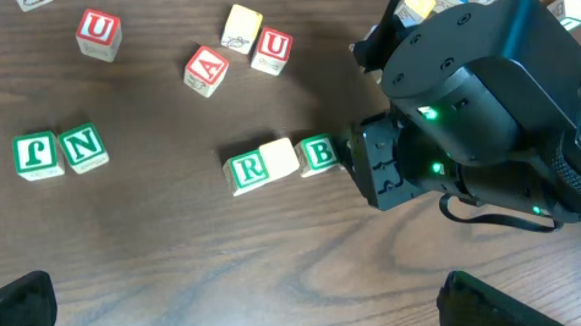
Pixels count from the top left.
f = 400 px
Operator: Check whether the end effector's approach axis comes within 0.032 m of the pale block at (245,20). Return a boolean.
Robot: True
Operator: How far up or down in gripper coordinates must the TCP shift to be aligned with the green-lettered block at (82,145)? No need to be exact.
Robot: Down 0.06 m
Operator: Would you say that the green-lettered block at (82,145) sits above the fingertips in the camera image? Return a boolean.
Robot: True
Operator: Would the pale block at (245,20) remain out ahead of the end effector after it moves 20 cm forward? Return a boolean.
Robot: True
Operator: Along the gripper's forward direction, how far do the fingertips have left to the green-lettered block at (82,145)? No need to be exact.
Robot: Approx. 0.22 m
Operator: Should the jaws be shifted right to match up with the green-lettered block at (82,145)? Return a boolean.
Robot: False
